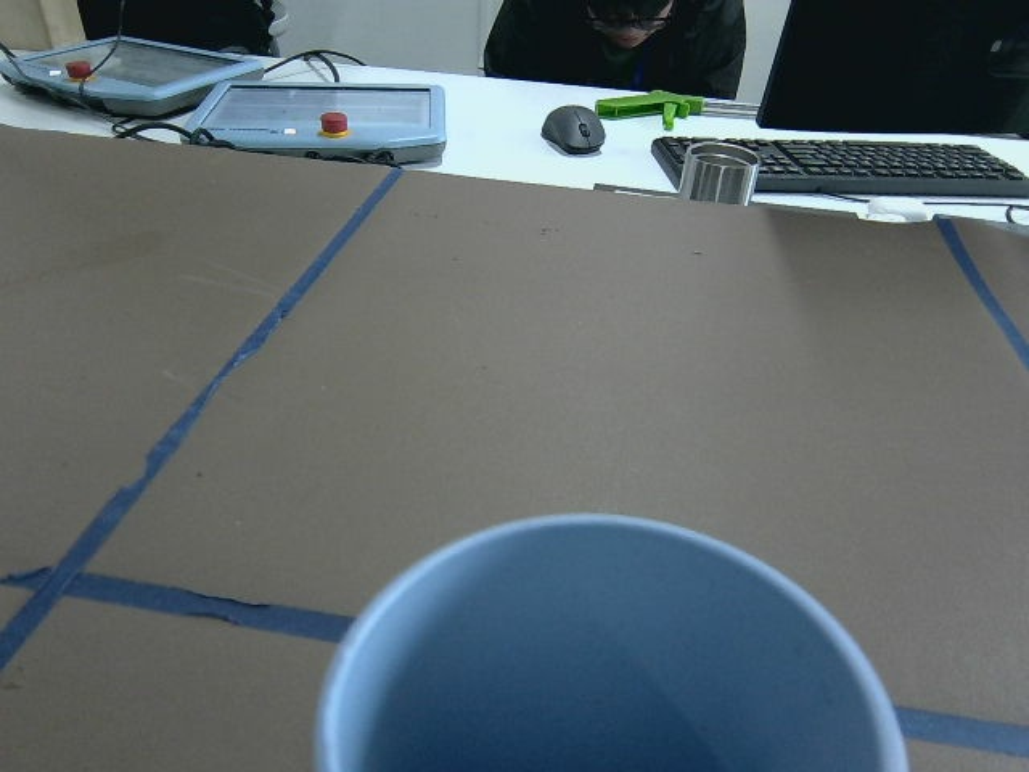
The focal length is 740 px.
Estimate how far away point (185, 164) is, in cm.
56.0
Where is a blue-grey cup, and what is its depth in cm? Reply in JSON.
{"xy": [558, 642], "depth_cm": 14.6}
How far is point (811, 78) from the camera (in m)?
0.57
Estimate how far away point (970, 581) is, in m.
0.27
